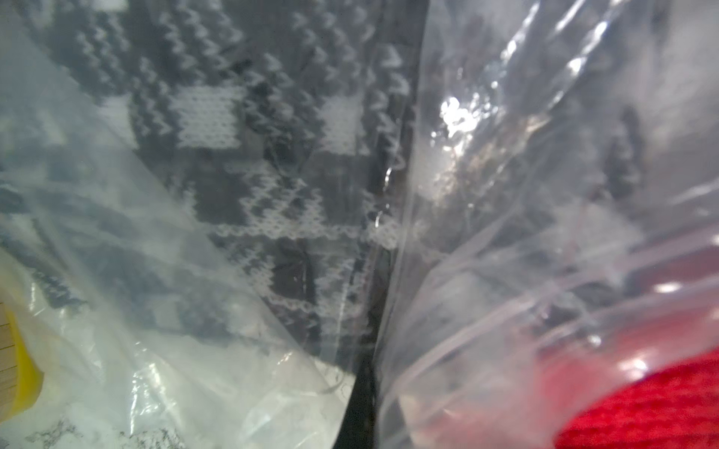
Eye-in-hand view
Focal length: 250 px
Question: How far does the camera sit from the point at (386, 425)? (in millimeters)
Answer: 65 mm

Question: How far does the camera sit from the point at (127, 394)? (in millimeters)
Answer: 192 mm

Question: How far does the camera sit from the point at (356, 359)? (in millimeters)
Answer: 141 mm

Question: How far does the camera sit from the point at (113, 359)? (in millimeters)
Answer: 192 mm

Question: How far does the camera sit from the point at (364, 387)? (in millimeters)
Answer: 76 mm

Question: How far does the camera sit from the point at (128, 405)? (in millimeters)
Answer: 193 mm

